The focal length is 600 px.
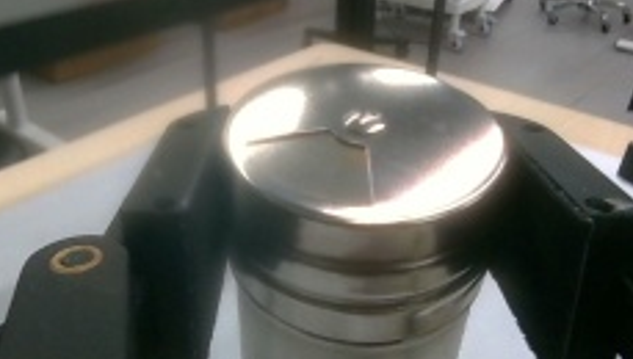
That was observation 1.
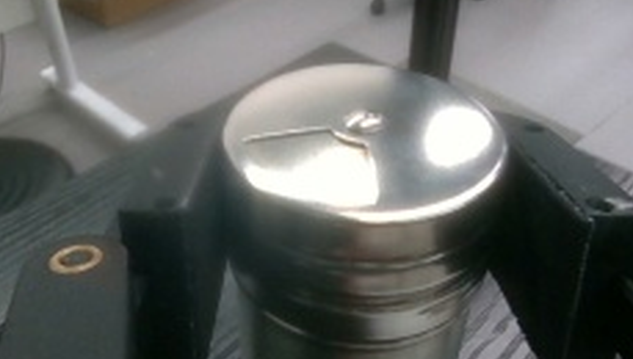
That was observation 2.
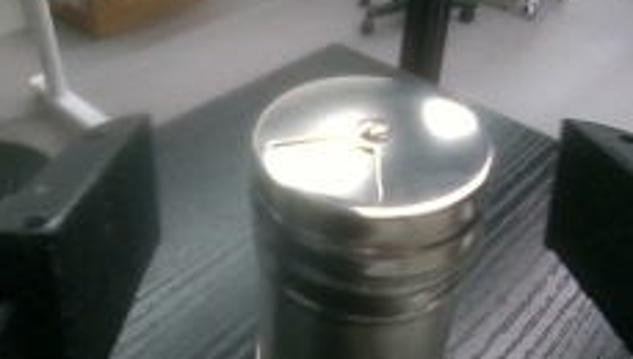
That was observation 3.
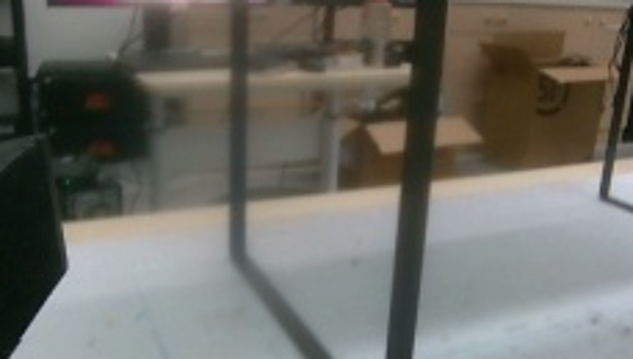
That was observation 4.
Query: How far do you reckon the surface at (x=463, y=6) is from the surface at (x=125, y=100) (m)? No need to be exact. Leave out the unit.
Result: 1.6
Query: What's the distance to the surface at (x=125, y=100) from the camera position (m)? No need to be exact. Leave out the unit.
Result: 2.6
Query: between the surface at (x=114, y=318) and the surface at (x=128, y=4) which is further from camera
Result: surface at (x=128, y=4)
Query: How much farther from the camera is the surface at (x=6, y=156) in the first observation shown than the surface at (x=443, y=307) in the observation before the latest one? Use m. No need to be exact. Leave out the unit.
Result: 0.9
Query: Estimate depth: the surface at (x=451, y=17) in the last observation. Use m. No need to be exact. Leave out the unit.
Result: 2.9
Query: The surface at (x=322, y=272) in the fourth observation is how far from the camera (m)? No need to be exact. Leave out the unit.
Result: 0.4
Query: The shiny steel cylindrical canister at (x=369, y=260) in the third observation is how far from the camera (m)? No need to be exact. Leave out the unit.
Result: 0.1
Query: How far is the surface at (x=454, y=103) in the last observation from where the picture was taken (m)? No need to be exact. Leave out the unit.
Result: 3.0
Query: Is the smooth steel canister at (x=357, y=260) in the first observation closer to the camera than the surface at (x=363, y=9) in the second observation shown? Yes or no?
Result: yes
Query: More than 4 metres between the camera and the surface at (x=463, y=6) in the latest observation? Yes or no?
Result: no
